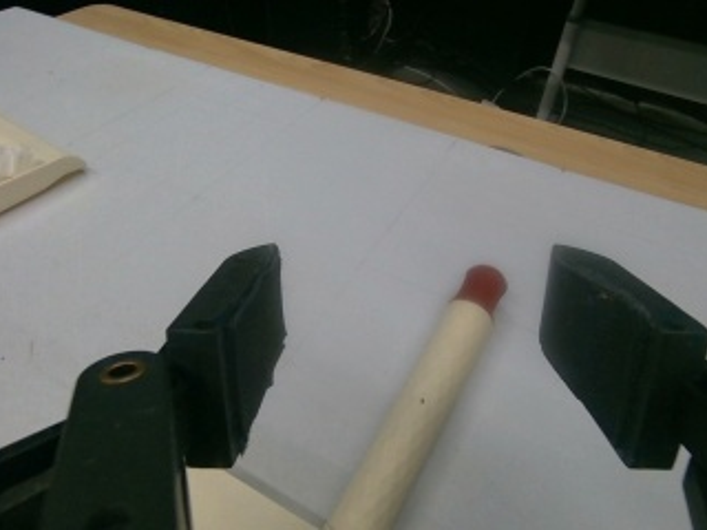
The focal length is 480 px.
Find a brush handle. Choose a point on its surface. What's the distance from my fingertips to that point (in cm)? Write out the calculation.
Where the fingertips would meet: pixel (412, 292), depth ≈ 11.2 cm
Brush handle: pixel (412, 425), depth ≈ 18.2 cm
Ahead = object depth − fingertip depth = 18.2 − 11.2 = 7.0 cm
Right of the fingertips ≈ 0.5 cm
Down from the fingertips ≈ 5.4 cm
Total distance = √(ahead² + right² + down²) = √(7.0² + 0.5² + 5.4²) = 8.9 cm
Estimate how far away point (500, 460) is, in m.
0.19
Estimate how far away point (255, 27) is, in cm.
147.1
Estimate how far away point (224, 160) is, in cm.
33.3
